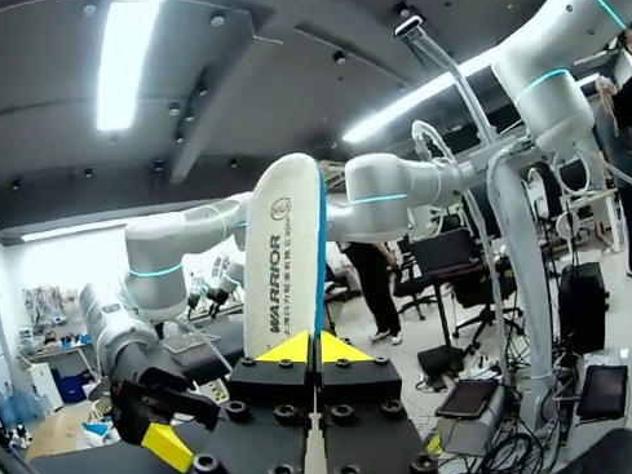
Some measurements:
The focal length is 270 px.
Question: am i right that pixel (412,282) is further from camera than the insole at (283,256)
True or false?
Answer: True

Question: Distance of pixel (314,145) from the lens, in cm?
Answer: Maybe 527.2cm.

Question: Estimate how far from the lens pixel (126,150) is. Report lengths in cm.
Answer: Roughly 333.2cm.

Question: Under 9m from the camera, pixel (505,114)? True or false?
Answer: True

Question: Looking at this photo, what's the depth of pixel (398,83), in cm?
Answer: That's 367.8cm.

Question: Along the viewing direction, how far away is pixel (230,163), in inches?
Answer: Approximately 201.3in.

